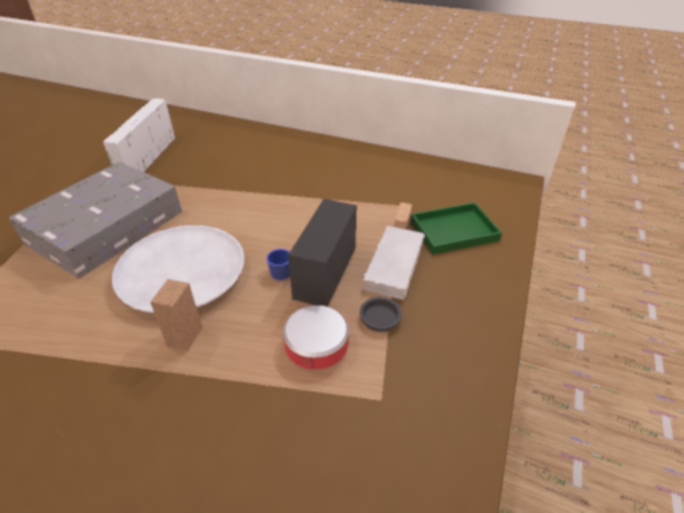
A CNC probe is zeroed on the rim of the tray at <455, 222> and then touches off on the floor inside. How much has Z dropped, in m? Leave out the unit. 0.015
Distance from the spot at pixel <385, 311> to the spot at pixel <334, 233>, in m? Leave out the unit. 0.133
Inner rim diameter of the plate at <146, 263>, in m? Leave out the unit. 0.187
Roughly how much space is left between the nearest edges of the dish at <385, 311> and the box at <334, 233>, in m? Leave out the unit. 0.047
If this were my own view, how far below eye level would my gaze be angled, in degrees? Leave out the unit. 42
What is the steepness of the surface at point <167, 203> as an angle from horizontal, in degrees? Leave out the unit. 90
